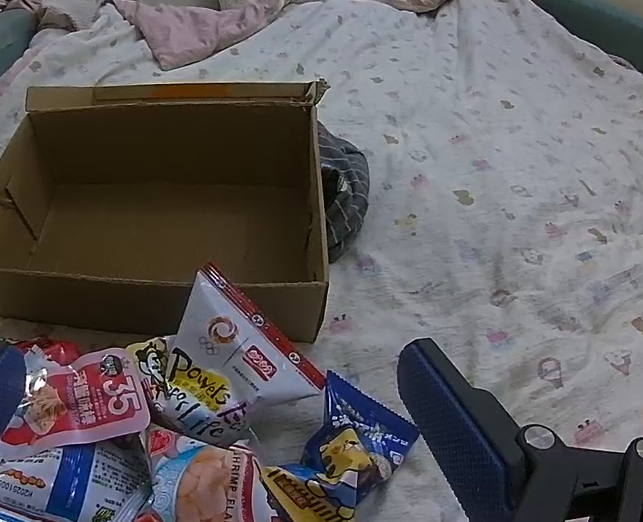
Report the depth value at pixel (132, 133). Give it in cm.
=> 39
What's the camera depth reading for pixel (61, 390), in cm?
=> 22
Estimate how far from the lens pixel (533, 42) is. Give it in cm.
=> 93
